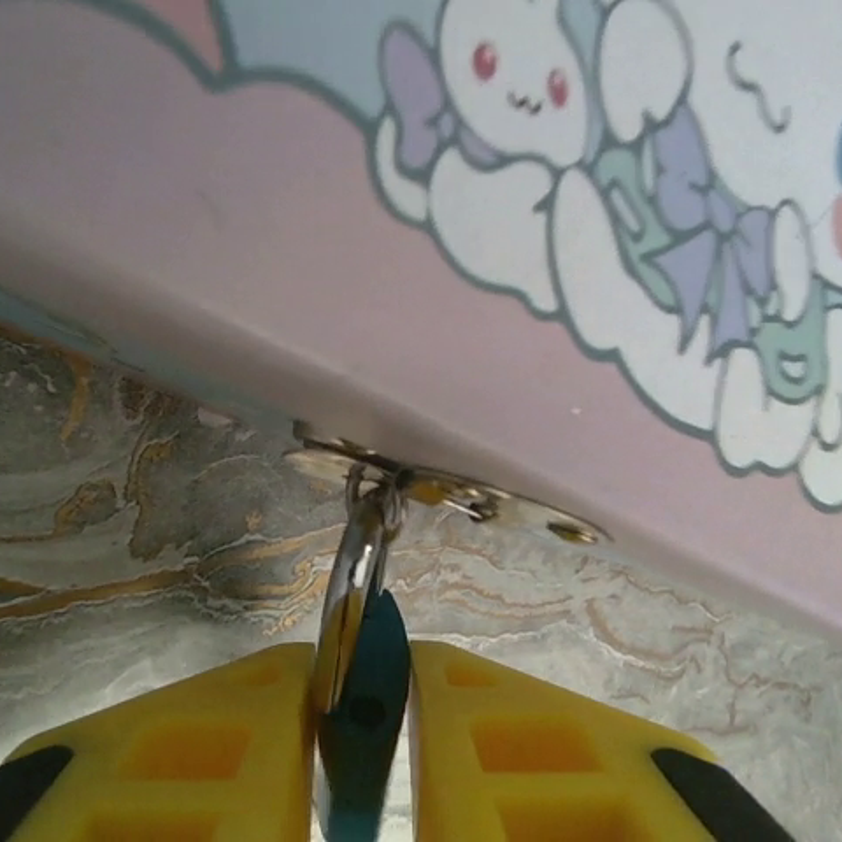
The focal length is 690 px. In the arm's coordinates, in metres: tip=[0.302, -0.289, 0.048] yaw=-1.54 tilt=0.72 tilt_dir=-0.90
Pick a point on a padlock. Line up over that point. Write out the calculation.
Padlock: at (374, 700)
Where the gripper would land: (253, 617)
Offset right in the picture ≈ -0.007 m (measured in the arm's xy plane; from this camera angle, the point appears right of the landing spot)
Offset up in the picture ≈ 0.004 m
Picture right, in the arm's axes = (cos(yaw), sin(yaw)) = (cos(-1.54), sin(-1.54)) = (0.031, -1.000)
Picture up, in the arm's axes = (-sin(yaw), cos(yaw)) = (1.000, 0.031)
Move = offset right × picture right + offset up × picture up = -0.007 × (0.031, -1.000) + 0.004 × (1.000, 0.031) = (0.004, 0.007) m
Target = tip + move = (0.302, -0.289) + (0.004, 0.007) = (0.306, -0.282) m
Distance to move = √(0.004² + 0.007²) = 0.008 m
Already lined up (within 0.02 m)? 0.008 < 0.02, so yes
